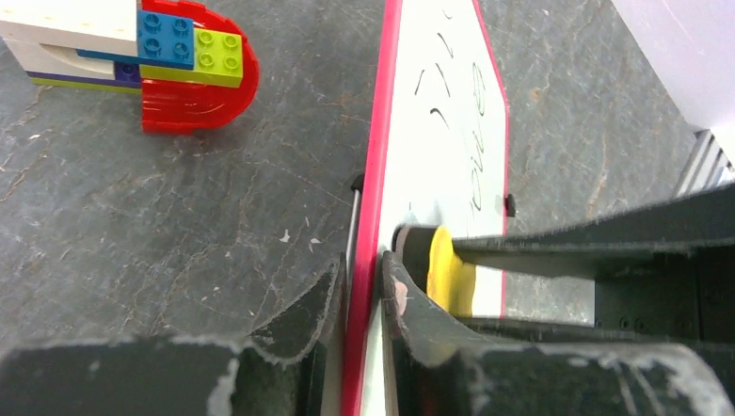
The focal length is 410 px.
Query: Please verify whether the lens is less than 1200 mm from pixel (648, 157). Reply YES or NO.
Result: YES
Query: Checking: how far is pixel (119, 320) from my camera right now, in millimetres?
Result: 269
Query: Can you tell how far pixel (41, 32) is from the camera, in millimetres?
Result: 215
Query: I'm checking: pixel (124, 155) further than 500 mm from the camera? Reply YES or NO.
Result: NO
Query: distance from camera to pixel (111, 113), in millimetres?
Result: 285
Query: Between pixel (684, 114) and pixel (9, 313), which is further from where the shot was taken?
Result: pixel (684, 114)
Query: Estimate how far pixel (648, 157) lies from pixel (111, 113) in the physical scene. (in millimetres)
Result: 656
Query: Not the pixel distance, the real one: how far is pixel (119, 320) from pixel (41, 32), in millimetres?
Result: 177
